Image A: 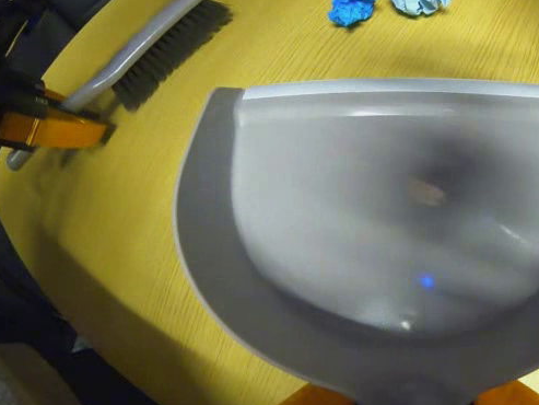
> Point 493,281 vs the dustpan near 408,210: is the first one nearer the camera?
yes
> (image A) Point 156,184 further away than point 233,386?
yes
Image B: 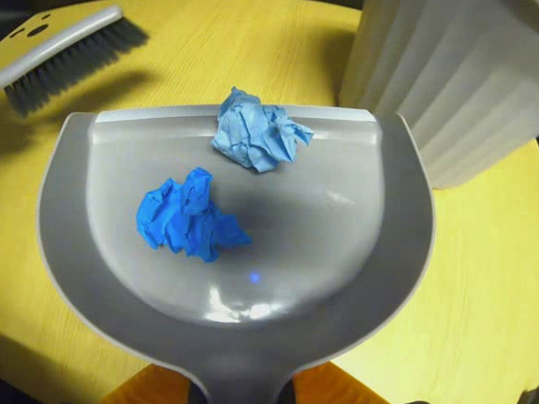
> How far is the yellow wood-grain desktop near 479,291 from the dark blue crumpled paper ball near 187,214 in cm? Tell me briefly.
The distance is about 24.0 cm.
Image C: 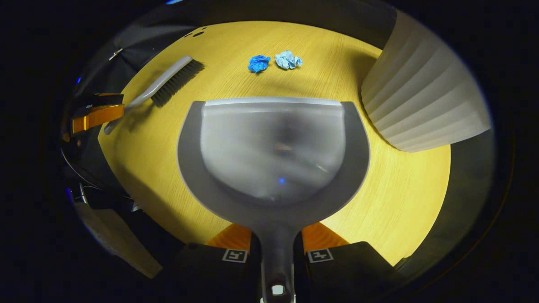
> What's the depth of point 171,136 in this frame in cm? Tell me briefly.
Estimated at 21.9 cm.
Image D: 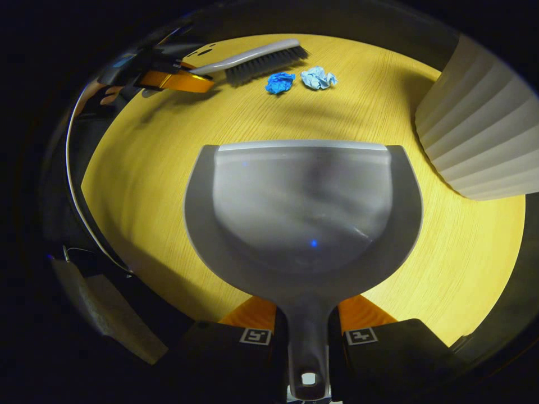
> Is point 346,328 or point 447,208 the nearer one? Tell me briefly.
Point 346,328 is in front.
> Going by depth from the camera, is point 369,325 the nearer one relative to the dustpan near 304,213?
yes
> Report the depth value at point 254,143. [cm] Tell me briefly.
Roughly 16.6 cm from the viewpoint.
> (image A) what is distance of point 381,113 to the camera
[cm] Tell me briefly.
Depth: 16.0 cm.
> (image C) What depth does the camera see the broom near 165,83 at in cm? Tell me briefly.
Roughly 20.8 cm from the viewpoint.
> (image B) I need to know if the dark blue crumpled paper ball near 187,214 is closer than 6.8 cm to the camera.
no
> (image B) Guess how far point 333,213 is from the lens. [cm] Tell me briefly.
17.3 cm from the camera.
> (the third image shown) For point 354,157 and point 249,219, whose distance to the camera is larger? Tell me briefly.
I'd go with point 354,157.
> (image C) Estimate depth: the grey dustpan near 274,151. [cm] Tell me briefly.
The grey dustpan near 274,151 sits about 16.3 cm away.
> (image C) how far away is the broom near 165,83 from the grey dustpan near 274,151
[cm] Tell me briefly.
About 27.4 cm.
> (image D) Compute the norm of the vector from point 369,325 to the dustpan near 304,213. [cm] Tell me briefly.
It comes to 11.5 cm.
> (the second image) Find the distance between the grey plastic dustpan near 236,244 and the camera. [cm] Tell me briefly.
It's 16.2 cm away.
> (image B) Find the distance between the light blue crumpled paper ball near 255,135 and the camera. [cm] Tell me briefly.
About 16.7 cm.
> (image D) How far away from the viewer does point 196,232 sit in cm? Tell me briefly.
About 13.2 cm from the camera.
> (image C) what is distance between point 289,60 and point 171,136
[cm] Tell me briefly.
26.3 cm or so.
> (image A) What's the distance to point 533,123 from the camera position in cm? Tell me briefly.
Depth: 12.9 cm.
